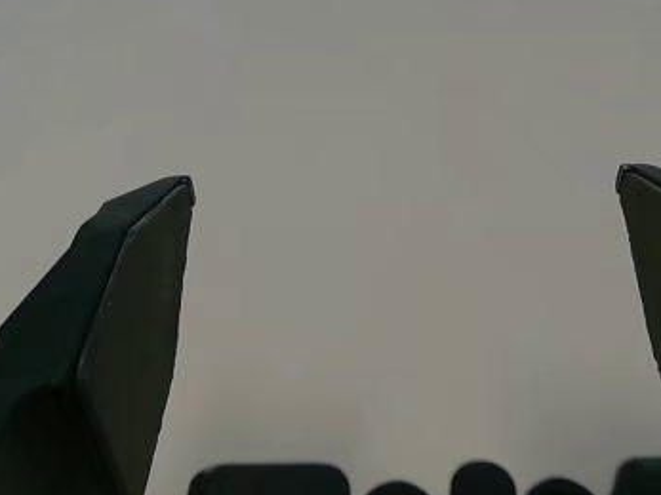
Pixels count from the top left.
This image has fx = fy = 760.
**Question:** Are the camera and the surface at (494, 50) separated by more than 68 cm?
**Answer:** No.

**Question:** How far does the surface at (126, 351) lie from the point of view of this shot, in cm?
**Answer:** Around 9.6 cm.

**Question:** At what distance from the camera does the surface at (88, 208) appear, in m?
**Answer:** Maybe 0.269 m.

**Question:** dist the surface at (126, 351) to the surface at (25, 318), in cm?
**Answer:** Just about 1.4 cm.

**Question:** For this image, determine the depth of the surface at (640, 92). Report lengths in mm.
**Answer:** Close to 299 mm.

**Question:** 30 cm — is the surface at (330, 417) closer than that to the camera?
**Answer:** Yes.

